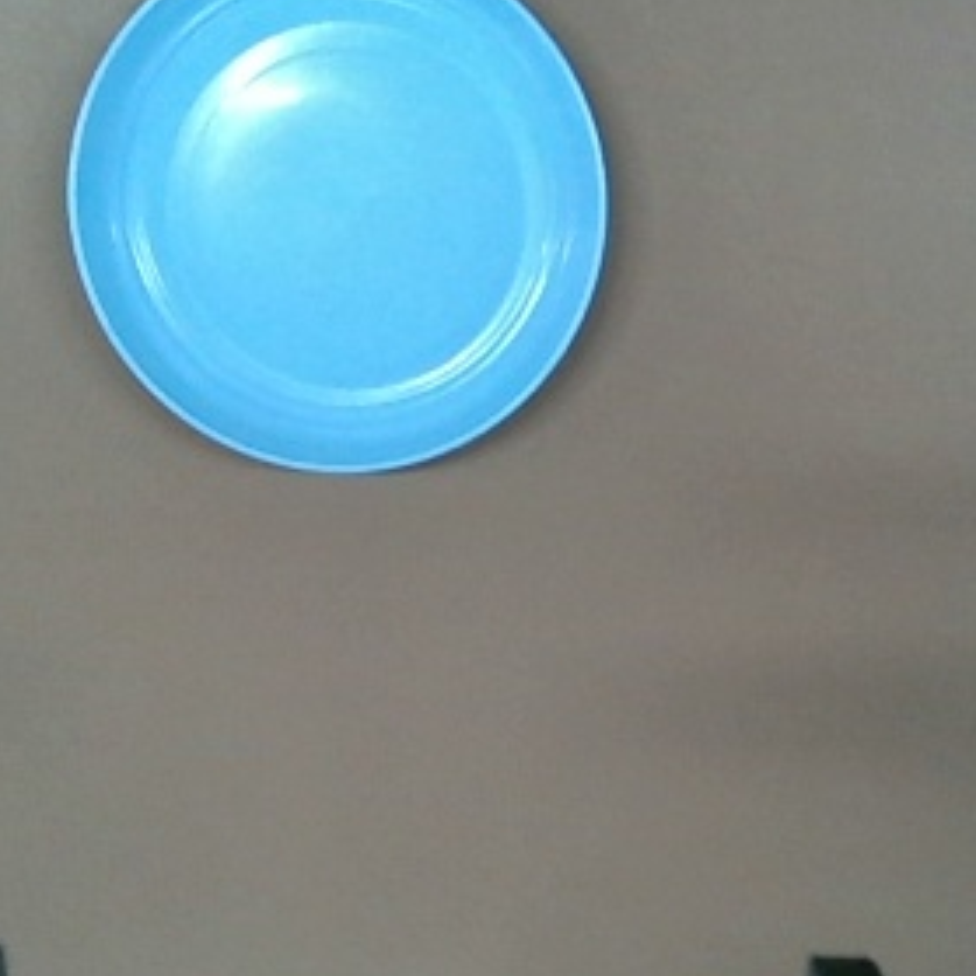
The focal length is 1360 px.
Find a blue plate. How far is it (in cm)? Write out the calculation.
Location: (341, 194)
Edge pixels: (71, 199), (603, 199)
Apparent size = 603 − 71 = 532 px
True size ≈ 19.9 cm
Distance from the camera = focal length × true size ÷ apparent size = 1360 × 19.9 ÷ 532 = 50.9 cm
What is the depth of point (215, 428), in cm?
52.6
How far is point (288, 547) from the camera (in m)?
0.554
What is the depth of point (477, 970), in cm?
59.9
